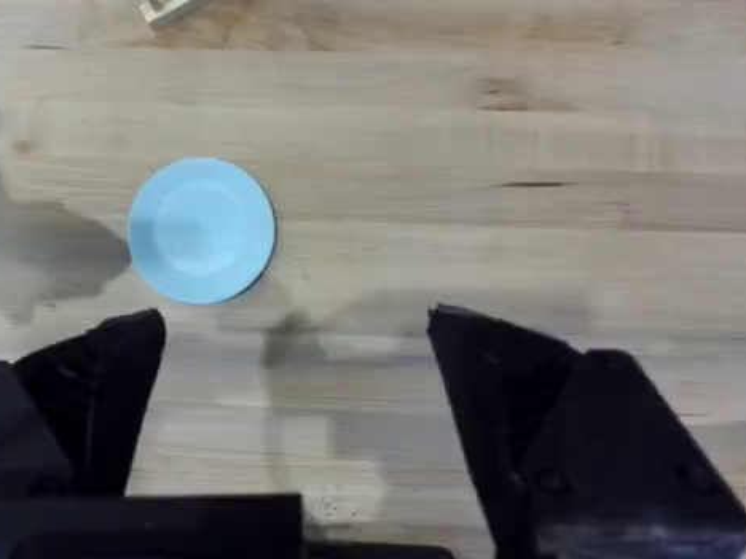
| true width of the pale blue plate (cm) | 11.5 |
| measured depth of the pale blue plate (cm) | 45.3 |
